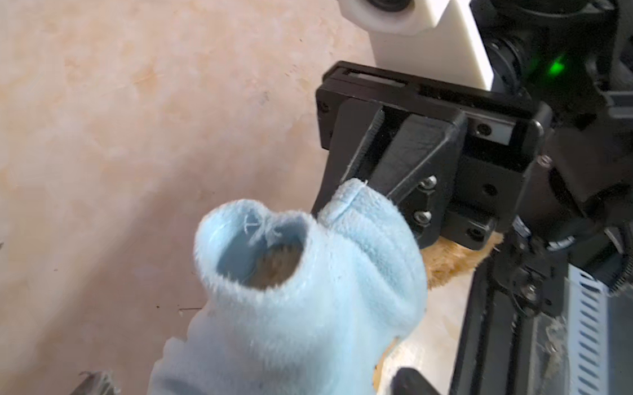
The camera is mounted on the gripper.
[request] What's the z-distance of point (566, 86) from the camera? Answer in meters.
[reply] approximately 0.243 m
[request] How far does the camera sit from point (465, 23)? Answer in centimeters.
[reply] approximately 14.1 cm
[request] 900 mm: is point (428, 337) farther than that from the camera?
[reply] no
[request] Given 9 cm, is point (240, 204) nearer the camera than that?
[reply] no
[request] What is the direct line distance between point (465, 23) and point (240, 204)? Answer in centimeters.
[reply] approximately 9.8 cm
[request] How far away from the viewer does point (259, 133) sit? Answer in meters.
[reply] approximately 0.450 m
